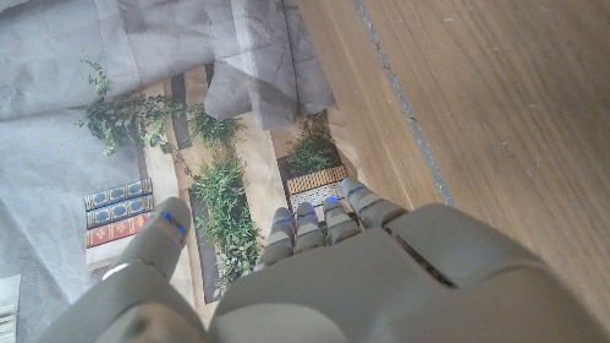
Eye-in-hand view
<question>Need depth of pixel (280, 199) from the camera. Give it in cm. Round it. Just the number.</question>
<answer>51</answer>
<question>Depth-wise, pixel (169, 175) or pixel (430, 20): which comes first?</question>
<answer>pixel (430, 20)</answer>
<question>From the camera's viewpoint, is pixel (69, 197) closer in than pixel (556, 58)?</question>
<answer>No</answer>
<question>What's the camera's distance to pixel (9, 167)? Give it in cm. Round it. Just the number.</question>
<answer>57</answer>
<question>Kindly provide the distance between pixel (69, 197) and pixel (169, 175). Give it in cm. Round it. Just the number.</question>
<answer>21</answer>
<question>From this vantage point, how far off is pixel (20, 108)? Give it in cm. Round it. Just the number.</question>
<answer>61</answer>
